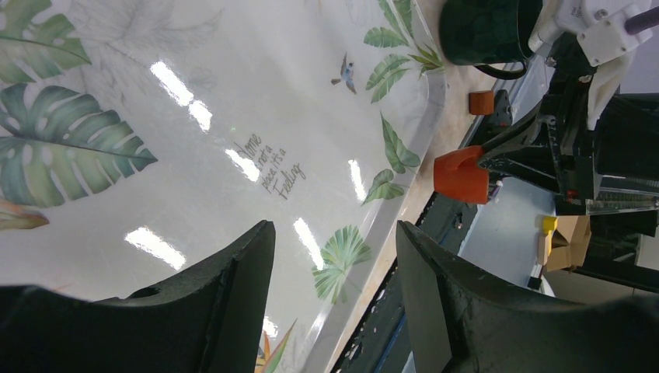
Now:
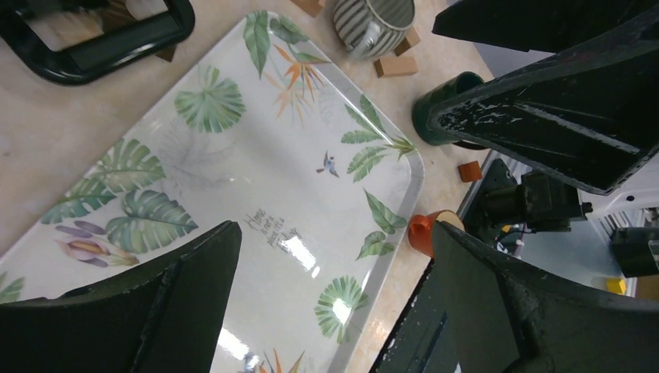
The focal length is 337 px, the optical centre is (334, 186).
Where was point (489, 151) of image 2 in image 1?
[497, 80]
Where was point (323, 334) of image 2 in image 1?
[318, 296]
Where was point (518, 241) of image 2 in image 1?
[499, 182]
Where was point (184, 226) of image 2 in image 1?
[132, 158]
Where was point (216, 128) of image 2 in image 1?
out of view
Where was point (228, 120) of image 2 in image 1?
out of view
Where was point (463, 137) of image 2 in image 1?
moved
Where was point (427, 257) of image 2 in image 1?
[426, 199]
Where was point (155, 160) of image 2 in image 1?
[65, 25]
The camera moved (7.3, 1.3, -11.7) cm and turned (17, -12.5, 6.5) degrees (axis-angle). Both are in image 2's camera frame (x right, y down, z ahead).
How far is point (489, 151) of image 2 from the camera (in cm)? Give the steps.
In image 1: (497, 80)
Lens distortion: small
With the camera's turn undone = (497, 80) rotated by (-17, 12.5, -6.5) degrees = (577, 153)
Shift in x = 577 - 489 = 88 px
Pixels from centre = 577 - 334 = 243 px
Depth = (focal length * move right - pixels from centre * move ahead) / shift = (337 * 7.3 - 243 * (-11.7)) / 88 = (2460.1 - (-2843.1)) / 88 = 5303.2 / 88 = 60.3 cm
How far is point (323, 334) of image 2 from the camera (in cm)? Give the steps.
In image 1: (318, 296)
Lens distortion: small
With the camera's turn undone = (318, 296) rotated by (-17, 12.5, -6.5) degrees = (417, 423)
Shift in x = 417 - 323 = 94 px
Pixels from centre = 417 - 334 = 83 px
Depth = (focal length * move right - pixels from centre * move ahead) / shift = (337 * 7.3 - 83 * (-11.7)) / 94 = (2460.1 - (-971.1)) / 94 = 3431.2 / 94 = 36.5 cm
